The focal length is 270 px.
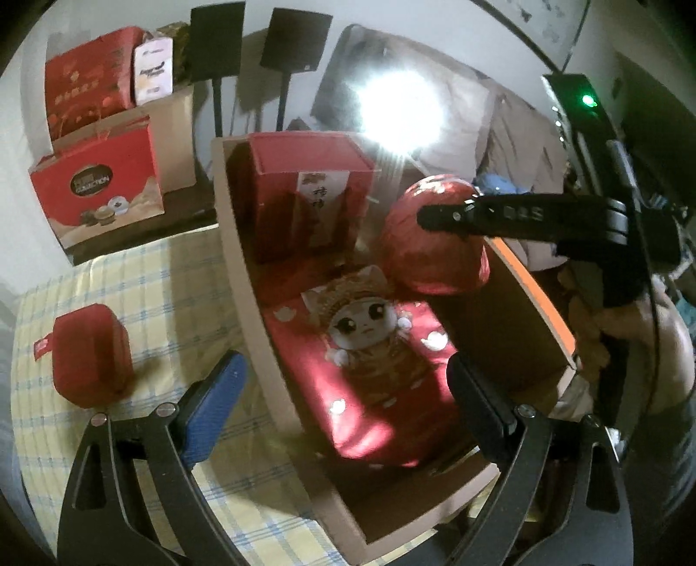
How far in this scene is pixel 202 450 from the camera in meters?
0.067

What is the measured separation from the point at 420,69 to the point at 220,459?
109.7 centimetres

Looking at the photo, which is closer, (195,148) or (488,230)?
(488,230)

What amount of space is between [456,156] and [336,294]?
99.8cm

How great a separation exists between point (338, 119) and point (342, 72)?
20.9cm

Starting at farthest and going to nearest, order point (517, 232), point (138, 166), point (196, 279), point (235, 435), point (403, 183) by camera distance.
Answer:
1. point (138, 166)
2. point (403, 183)
3. point (196, 279)
4. point (235, 435)
5. point (517, 232)

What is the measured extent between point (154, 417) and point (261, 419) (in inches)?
6.34

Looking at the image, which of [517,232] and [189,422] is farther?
[517,232]

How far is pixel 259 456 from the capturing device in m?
0.183

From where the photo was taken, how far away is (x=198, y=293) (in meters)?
0.260

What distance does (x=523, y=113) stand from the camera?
98.4cm

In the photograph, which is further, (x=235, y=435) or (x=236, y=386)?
(x=235, y=435)

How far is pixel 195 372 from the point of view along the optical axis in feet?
0.693

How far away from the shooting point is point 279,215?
0.252 meters

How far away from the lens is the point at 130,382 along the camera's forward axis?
18.3cm

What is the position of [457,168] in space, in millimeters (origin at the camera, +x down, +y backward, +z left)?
(-472, -983, -461)

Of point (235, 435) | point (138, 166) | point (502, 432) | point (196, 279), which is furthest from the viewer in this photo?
point (138, 166)

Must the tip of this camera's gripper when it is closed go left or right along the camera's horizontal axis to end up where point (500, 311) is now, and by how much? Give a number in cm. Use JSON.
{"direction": "right", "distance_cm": 15.4}

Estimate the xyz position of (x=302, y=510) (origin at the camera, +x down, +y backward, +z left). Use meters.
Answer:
(0.189, -0.161, 0.036)

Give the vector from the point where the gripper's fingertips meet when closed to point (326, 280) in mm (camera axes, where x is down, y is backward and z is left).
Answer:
(-36, -160, 22)

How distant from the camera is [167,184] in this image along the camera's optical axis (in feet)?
1.855

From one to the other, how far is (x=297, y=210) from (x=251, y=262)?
0.086 m

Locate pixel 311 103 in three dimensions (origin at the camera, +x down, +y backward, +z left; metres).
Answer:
(-0.728, -0.920, 0.142)

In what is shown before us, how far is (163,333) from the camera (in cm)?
22.3

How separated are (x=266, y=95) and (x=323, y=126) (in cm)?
26.3

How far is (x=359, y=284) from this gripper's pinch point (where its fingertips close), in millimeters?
113

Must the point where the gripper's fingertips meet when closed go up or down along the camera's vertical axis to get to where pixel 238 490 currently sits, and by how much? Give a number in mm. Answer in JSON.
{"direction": "down", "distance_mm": 137}
